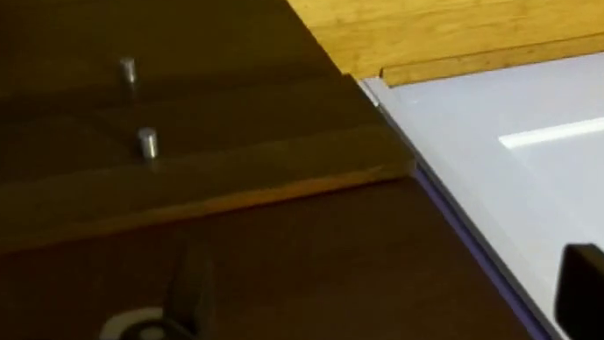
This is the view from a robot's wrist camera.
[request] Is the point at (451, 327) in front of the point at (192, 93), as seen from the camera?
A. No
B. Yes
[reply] B.
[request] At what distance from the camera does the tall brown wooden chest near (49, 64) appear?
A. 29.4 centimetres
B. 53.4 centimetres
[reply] B.
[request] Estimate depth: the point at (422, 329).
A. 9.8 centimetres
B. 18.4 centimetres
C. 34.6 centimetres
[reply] C.
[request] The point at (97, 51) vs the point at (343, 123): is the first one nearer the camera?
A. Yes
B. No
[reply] B.
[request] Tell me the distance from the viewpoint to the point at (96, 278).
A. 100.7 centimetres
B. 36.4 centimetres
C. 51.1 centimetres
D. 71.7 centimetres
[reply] B.
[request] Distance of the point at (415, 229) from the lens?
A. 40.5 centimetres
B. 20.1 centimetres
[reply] A.
